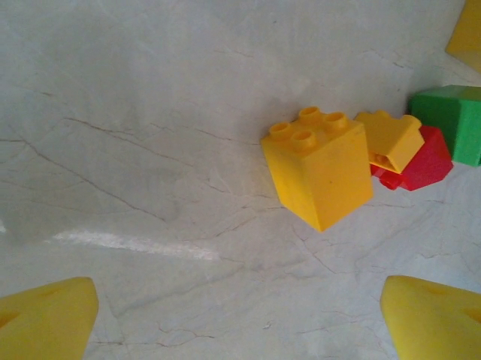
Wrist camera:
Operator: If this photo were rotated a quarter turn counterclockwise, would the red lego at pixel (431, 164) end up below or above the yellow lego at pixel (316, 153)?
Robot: above
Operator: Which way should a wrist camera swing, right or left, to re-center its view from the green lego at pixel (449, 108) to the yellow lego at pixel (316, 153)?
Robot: left
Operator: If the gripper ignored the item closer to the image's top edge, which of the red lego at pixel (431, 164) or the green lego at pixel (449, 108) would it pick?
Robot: the red lego
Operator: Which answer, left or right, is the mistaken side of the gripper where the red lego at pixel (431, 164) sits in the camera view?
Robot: left
